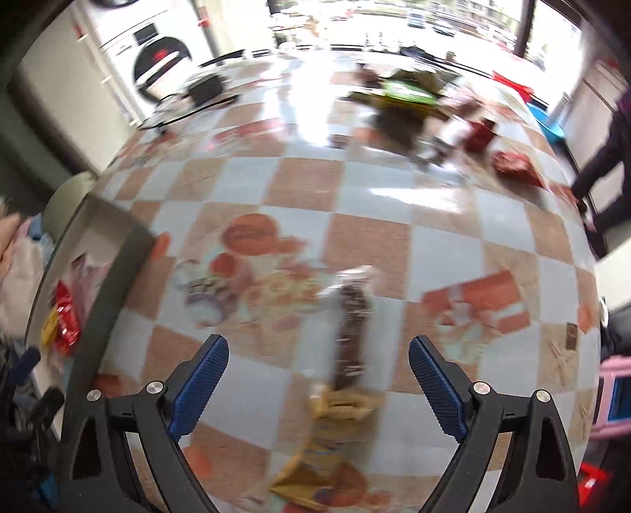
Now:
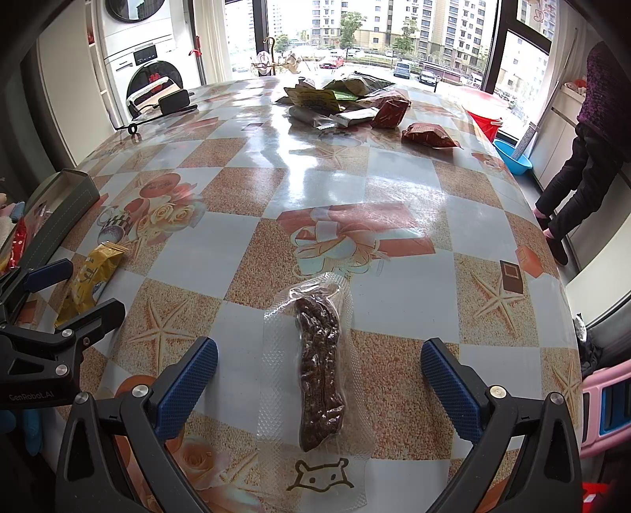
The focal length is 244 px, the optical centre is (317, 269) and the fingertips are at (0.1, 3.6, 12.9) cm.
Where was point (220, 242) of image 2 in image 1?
[370, 331]
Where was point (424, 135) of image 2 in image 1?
[518, 172]
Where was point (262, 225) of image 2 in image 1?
[407, 310]
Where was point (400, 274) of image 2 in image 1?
[509, 349]
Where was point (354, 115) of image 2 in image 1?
[451, 136]
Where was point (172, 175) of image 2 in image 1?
[261, 217]
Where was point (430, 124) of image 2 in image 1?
[518, 152]
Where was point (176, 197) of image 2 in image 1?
[289, 262]
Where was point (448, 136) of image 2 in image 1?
[535, 171]
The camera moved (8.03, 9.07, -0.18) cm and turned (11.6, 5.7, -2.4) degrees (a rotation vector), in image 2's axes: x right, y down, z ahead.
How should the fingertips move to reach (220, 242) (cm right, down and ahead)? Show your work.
Same point in image 1: (370, 331)
Lens distortion: small
With the camera's turn undone = (370, 331) rotated by (-11.6, -5.7, 2.4) degrees = (344, 388)
Parallax in y = 388 - 242 = 146 px
Pixels from centre = 388 - 269 = 119 px
Depth = (focal length × move down - pixels from centre × move ahead) / parallax = (244 × 9.07 - 119 × (-0.18)) / 146 = (2213.08 - (-21.42)) / 146 = 2234.5 / 146 = 15.3 cm
Right of the camera ≈ -6.5 cm
Down from the camera ≈ -1.8 cm
From the fingertips = (right, down, depth) - fingertips = (-6.5, -1.8, 15.3) - (0.1, 3.6, 12.9) = (-6.6, -5.4, 2.4) cm
Between the fingers? no
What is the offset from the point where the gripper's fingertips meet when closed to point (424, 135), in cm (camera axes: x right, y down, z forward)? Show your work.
Same point in image 1: (518, 172)
Lens distortion: large, but it has little effect on this depth
With the camera's turn undone = (518, 172) rotated by (-11.6, -5.7, 2.4) degrees = (474, 237)
Parallax in y = 237 - 135 = 102 px
Pixels from centre = 237 - 269 = -32 px
Depth = (focal length × move down - pixels from centre × move ahead) / parallax = (244 × 9.07 - (-32) × (-0.18)) / 102 = (2213.08 - 5.76) / 102 = 2207.32 / 102 = 21.6 cm
Right of the camera ≈ 11.5 cm
Down from the camera ≈ -14.5 cm
From the fingertips = (right, down, depth) - fingertips = (11.5, -14.5, 21.6) - (0.1, 3.6, 12.9) = (11.4, -18.1, 8.7) cm
Between the fingers? no
